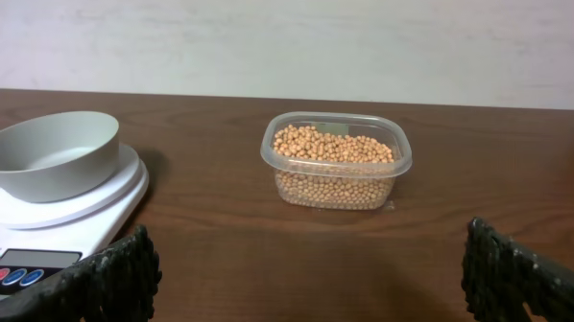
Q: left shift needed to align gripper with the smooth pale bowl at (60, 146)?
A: Yes.
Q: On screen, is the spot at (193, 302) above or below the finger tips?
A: Below.
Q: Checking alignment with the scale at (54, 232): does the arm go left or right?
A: left
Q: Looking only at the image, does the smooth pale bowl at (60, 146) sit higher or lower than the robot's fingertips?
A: Higher.
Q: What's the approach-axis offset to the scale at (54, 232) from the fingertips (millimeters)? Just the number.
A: 155
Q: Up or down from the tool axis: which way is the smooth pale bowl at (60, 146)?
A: down
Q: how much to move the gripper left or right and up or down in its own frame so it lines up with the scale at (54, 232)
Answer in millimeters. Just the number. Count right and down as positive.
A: [-233, 119]
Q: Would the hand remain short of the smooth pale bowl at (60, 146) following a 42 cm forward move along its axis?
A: No.
